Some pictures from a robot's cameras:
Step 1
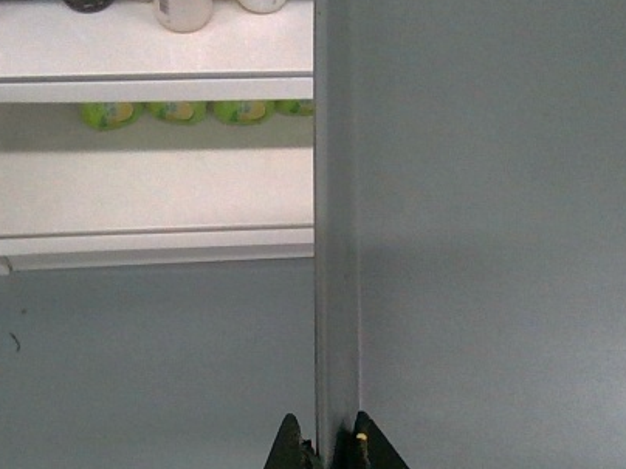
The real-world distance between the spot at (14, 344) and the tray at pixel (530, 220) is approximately 980 mm.
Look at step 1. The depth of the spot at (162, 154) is 939 mm.
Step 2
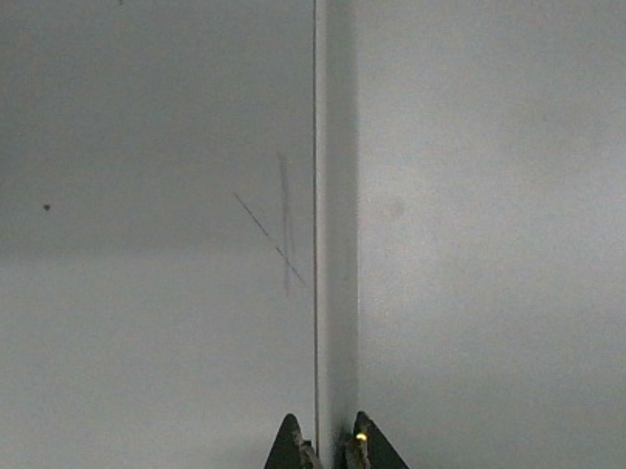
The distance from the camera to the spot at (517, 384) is 106 mm.
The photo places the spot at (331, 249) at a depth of 127 mm.
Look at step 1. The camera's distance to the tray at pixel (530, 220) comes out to 120 mm.
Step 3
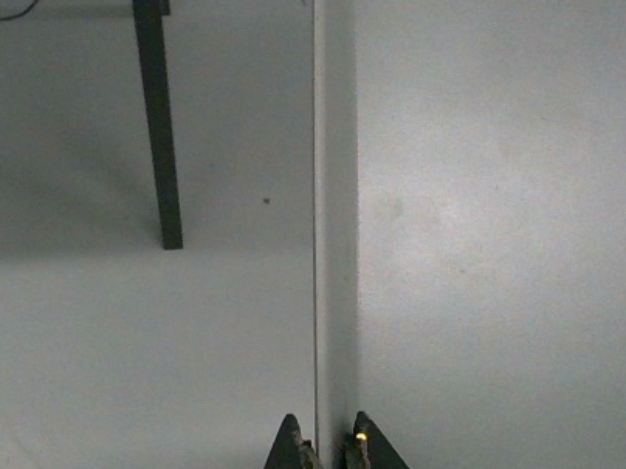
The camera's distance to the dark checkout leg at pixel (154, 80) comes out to 862 mm.
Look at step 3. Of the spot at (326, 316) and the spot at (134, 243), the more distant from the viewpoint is the spot at (134, 243).
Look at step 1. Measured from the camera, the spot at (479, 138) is 125 mm away.
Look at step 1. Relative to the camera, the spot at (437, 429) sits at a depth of 108 mm.
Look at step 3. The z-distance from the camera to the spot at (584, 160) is 122 mm.
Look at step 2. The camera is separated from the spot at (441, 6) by 128 mm.
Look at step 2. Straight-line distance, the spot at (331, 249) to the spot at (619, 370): 56 mm.
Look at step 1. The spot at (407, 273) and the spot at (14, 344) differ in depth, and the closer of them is the spot at (407, 273).
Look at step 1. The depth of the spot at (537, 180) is 124 mm.
